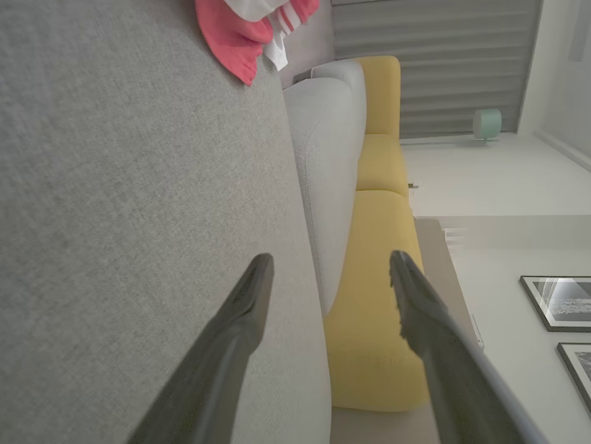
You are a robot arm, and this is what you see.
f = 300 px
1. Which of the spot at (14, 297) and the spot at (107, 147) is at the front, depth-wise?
the spot at (14, 297)
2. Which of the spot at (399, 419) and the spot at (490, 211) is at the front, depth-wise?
the spot at (399, 419)
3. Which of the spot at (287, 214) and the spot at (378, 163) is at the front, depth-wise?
the spot at (287, 214)
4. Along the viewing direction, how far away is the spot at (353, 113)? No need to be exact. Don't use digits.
one thousand three hundred ninety-nine millimetres
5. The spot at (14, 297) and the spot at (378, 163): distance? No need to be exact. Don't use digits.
two thousand one hundred eighteen millimetres
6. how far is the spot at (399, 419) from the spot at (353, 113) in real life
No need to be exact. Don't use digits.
one thousand two hundred fifty-six millimetres
